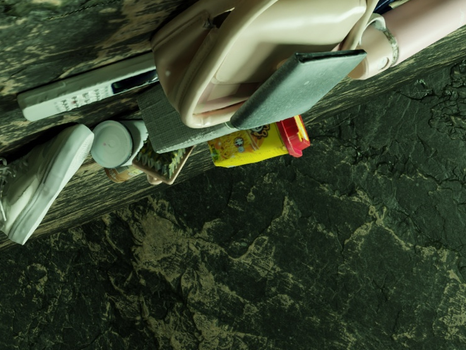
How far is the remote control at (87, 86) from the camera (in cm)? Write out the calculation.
Edge pixels: (21, 109), (154, 66)
Physical size across the line of sight ≈ 13.8 cm
Size in pixels = √((154 - 21)² + (109 - 66)²) = 140 px
Focal length ≈ 580 px
Depth = focal length × physical size / size in pixels = 580 × 13.8 / 140 = 57.2 cm
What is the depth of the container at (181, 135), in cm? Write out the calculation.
Edge pixels: (157, 153), (235, 128)
Physical size across the line of sight ≈ 10.1 cm
Size in pixels = √((235 - 157)² + (153 - 128)²) = 82 px
Depth = focal length × physical size / size in pixels = 580 × 10.1 / 82 = 71.4 cm
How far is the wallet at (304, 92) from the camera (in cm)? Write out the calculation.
Edge pixels: (228, 125), (366, 53)
Physical size across the line of sight ≈ 14.6 cm
Size in pixels = √((366 - 228)² + (125 - 53)²) = 156 px
Depth = focal length × physical size / size in pixels = 580 × 14.6 / 156 = 54.3 cm
